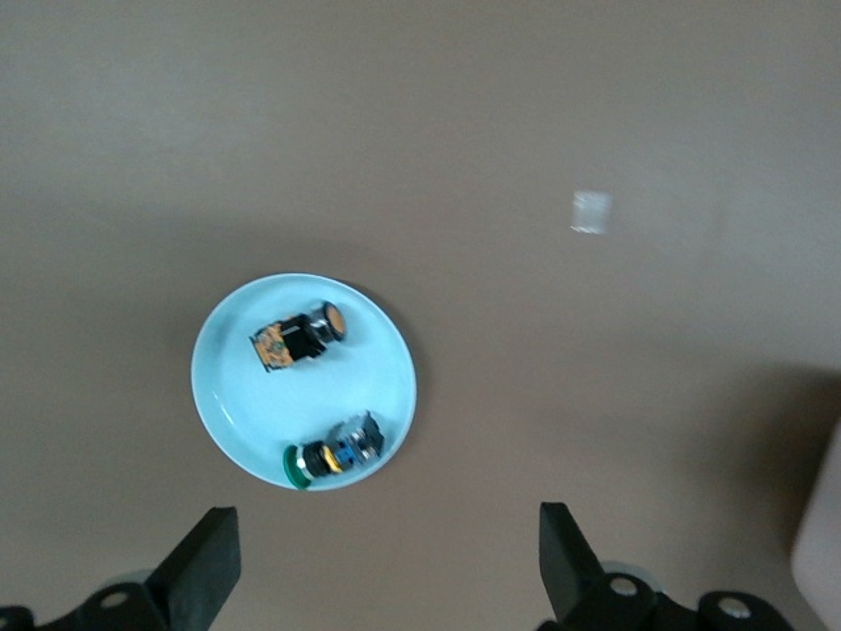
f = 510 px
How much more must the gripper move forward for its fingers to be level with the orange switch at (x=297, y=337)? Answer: ~231 mm
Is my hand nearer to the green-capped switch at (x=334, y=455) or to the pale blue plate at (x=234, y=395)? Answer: the green-capped switch
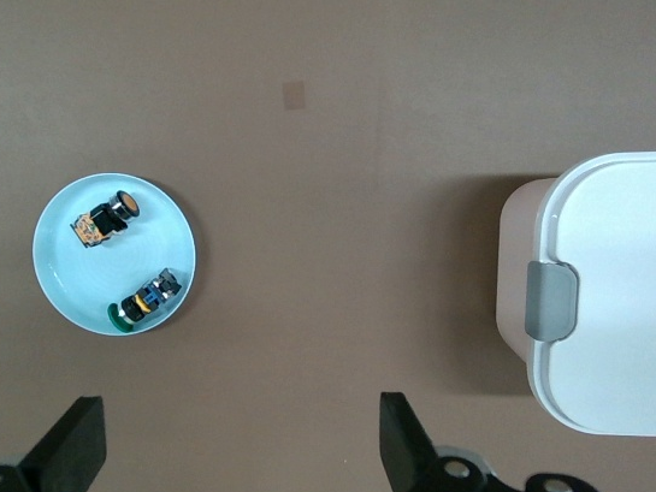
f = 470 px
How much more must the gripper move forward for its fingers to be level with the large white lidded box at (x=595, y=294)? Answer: ~205 mm
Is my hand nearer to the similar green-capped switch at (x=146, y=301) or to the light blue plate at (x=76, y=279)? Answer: the similar green-capped switch
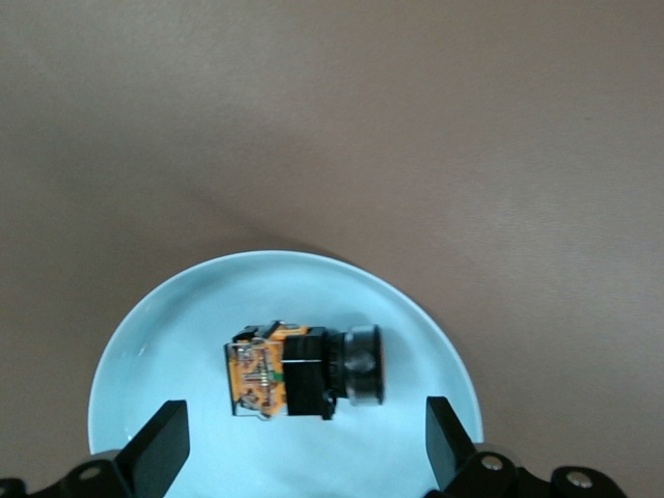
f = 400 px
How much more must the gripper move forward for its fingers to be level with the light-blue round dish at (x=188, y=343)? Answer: ~36 mm
